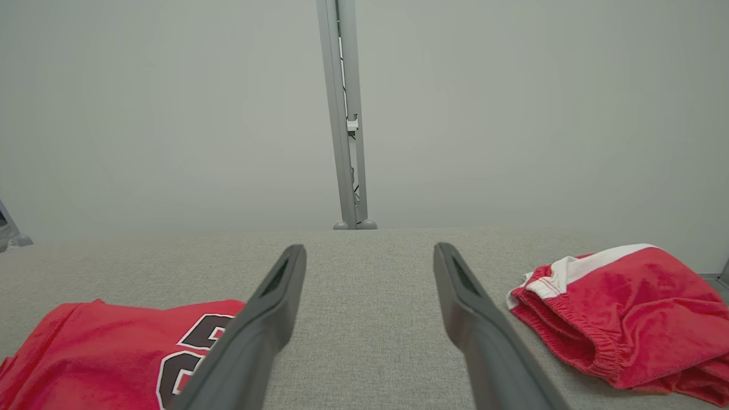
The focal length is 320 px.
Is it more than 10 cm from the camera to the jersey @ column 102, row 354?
yes
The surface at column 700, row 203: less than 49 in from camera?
yes
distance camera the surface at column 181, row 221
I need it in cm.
about 86.2 cm
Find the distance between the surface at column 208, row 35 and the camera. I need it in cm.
about 69.9 cm
